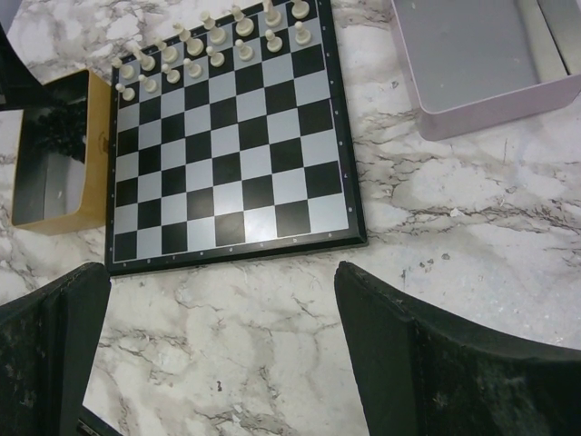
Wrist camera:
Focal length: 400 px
sideways move to the board at (235, 186) ... Right: 0.008 m.
range to the tan box at (62, 167) from gripper tips ... 0.446 m.
fingertip approach distance the board at (235, 186) ... 0.197 m.
the grey rectangular metal tray at (499, 56) left/right from fingers ... Right: 0.234 m.
the grey rectangular metal tray at (499, 56) along-axis offset from fingertips ... 0.240 m.
